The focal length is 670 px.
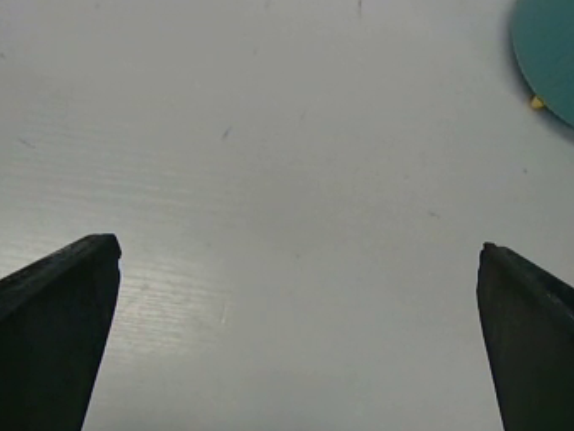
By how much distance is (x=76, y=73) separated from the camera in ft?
1.322

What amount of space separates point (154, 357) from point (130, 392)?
0.022 m

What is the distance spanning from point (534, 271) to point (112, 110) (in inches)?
12.92

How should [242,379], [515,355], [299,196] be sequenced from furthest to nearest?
[299,196] > [242,379] > [515,355]

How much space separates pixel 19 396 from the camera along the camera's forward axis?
0.350 feet

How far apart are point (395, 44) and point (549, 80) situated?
4.13 inches

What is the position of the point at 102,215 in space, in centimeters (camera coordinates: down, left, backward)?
(0.0, 10.6, -38.7)

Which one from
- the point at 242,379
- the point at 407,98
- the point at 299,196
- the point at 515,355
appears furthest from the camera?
the point at 407,98

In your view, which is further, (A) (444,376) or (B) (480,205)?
(B) (480,205)

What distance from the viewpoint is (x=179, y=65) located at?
416 millimetres

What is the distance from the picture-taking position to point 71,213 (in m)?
0.384

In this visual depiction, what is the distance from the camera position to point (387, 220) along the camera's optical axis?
420 millimetres

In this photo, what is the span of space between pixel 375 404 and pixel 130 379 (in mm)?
140

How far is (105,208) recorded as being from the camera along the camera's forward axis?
15.30 inches

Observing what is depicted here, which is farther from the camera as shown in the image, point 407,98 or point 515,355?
point 407,98

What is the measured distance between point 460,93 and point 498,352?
0.350 meters

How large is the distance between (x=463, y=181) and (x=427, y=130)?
0.135 feet

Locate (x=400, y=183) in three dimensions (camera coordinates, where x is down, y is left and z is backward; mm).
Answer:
(-21, -74, -427)

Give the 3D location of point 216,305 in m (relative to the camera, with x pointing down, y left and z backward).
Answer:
(0.051, 0.040, -0.388)

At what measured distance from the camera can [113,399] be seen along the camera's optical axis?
0.367 meters

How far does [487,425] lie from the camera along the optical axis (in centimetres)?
40.1

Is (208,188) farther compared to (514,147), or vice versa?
(514,147)

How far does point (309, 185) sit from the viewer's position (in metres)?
0.415
